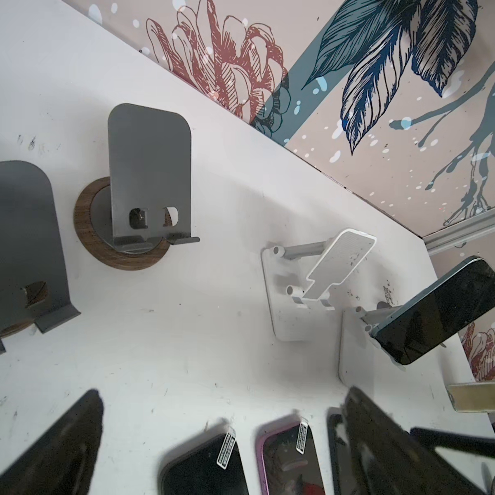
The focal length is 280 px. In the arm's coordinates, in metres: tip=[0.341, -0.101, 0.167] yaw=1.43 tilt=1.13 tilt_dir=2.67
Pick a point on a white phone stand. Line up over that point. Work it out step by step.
White phone stand: pixel (357, 346)
Going straight down, the gripper lands at: (100, 414)
Gap right in the picture ≈ 0.334 m
Gap up in the picture ≈ 0.084 m
Picture right, in the arm's axes = (cos(yaw), sin(yaw)) = (cos(1.43), sin(1.43)) = (0.140, 0.990)
Picture up, in the arm's axes = (-sin(yaw), cos(yaw)) = (-0.990, 0.140)
Move = gap right × picture right + gap up × picture up = 0.334 × (0.140, 0.990) + 0.084 × (-0.990, 0.140) = (-0.036, 0.342) m
Goal = tip + move = (0.341, -0.101) + (-0.036, 0.342) = (0.305, 0.241) m
Length of the move = √((-0.036)² + 0.342²) = 0.344 m
Lined up before the move (within 0.02 m)? 0.344 ≥ 0.02, so no
